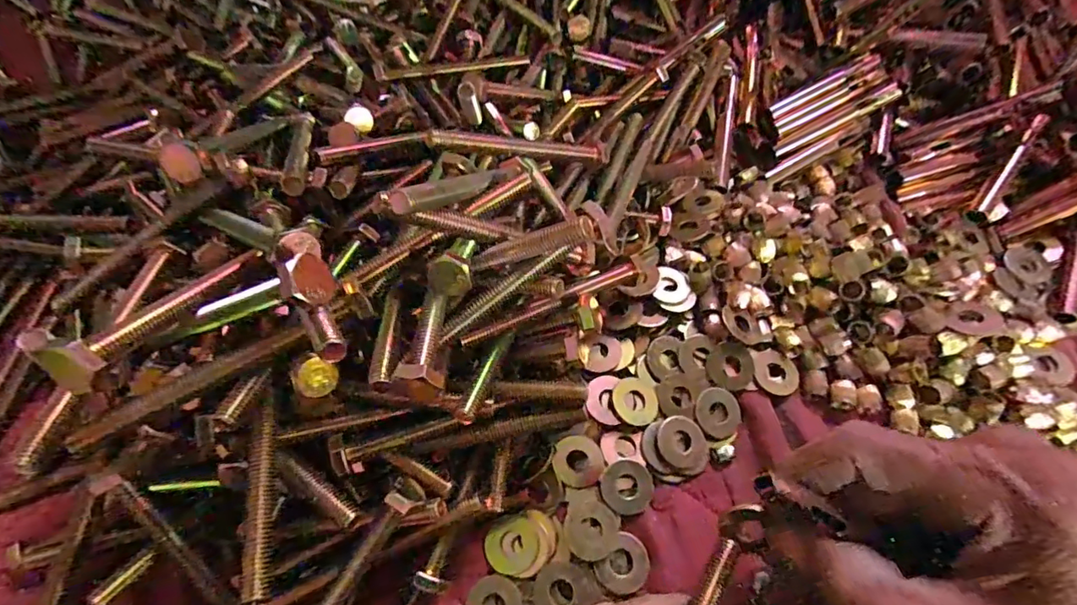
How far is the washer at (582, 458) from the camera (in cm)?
24.7
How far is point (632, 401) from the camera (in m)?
0.255
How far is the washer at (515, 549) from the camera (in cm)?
23.6
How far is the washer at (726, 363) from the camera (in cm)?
27.1
